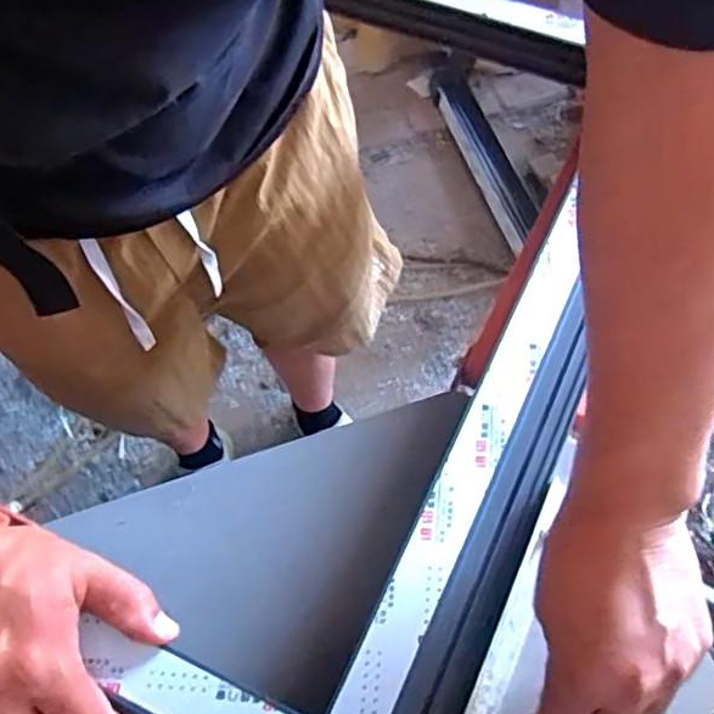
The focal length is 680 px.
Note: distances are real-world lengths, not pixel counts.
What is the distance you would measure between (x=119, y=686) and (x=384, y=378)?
1.071 metres

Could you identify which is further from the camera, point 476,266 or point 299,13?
point 476,266

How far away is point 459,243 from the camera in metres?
1.588

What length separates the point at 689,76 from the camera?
10.34 inches

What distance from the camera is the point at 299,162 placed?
24.03 inches

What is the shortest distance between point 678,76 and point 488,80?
1678 mm

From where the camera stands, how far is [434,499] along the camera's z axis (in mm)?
430

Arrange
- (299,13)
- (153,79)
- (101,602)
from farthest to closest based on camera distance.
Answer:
(299,13)
(101,602)
(153,79)

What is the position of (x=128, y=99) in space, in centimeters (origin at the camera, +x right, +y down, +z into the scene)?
(-10.9, -12.4, 34.3)

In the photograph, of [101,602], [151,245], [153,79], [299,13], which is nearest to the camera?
[153,79]

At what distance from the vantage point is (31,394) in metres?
1.459

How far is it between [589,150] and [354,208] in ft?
1.329

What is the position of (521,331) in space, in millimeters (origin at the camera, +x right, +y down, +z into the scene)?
(120, -18, 491)

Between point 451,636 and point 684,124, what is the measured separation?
30.1 cm

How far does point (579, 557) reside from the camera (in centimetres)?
35.1

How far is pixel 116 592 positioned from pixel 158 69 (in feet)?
0.915

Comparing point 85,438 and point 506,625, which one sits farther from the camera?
point 85,438

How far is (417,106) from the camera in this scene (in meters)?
1.774

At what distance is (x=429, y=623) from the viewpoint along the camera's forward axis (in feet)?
1.283

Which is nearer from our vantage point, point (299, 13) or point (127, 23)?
point (127, 23)

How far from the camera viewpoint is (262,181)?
602mm

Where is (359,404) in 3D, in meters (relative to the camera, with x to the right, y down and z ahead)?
(0.007, 0.099, 1.398)
